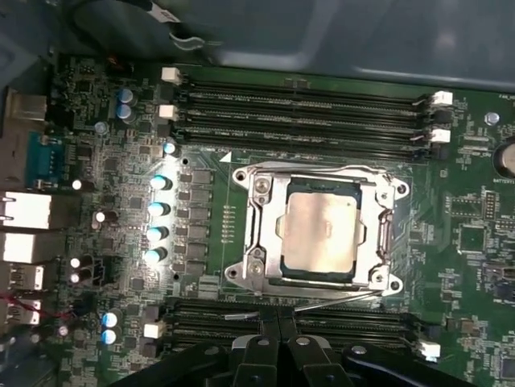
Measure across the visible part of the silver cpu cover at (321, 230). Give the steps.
Actual span ≈ 8.2 cm
Opposite edges: (245, 224), (390, 236)
Span in pixels = sqrt((390 - 245)^2 + (236 - 224)^2) = 145 px
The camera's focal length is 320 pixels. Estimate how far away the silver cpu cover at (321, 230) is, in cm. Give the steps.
Distance = focal length * actual span / span in pixels = 320 * 8.2 / 145 = 18.1 cm
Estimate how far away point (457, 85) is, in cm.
18.7
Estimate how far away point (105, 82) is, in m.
0.183
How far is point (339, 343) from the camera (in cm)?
17.6
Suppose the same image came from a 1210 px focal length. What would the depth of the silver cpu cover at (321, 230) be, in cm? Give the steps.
Distance = focal length * actual span / span in pixels = 1210 * 8.2 / 145 = 68.4 cm
